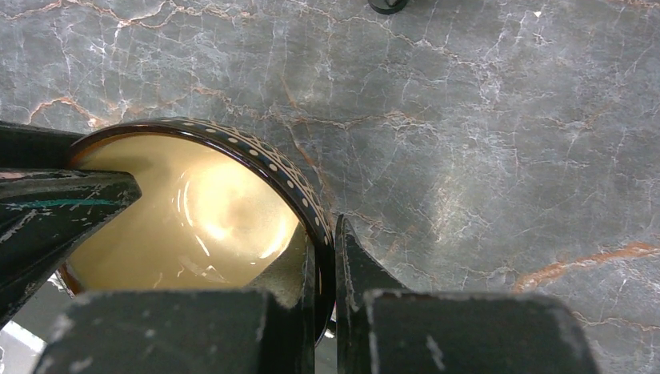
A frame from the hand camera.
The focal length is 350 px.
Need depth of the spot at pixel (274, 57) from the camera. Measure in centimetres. In camera coordinates, the spot at pixel (274, 57) has a depth of 19.6 centimetres.
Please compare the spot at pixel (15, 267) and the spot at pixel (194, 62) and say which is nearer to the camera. Of the spot at pixel (15, 267) and the spot at pixel (194, 62), the lower depth value goes to the spot at pixel (15, 267).
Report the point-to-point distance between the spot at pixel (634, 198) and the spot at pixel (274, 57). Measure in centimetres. Going straight from the spot at pixel (634, 198) to the spot at pixel (274, 57) covers 19.8 centimetres.
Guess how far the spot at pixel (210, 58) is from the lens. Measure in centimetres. Relative to the camera, the spot at pixel (210, 58) sits at a depth of 20.5 centimetres.
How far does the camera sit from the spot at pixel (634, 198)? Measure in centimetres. The camera is separated from the spot at pixel (634, 198) by 16.4 centimetres.
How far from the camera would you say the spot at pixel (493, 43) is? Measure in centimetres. The spot at pixel (493, 43) has a depth from the camera of 17.1 centimetres.
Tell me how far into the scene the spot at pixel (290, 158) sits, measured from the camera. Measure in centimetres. From where the picture was taken, the spot at pixel (290, 158) is about 19.9 centimetres away.
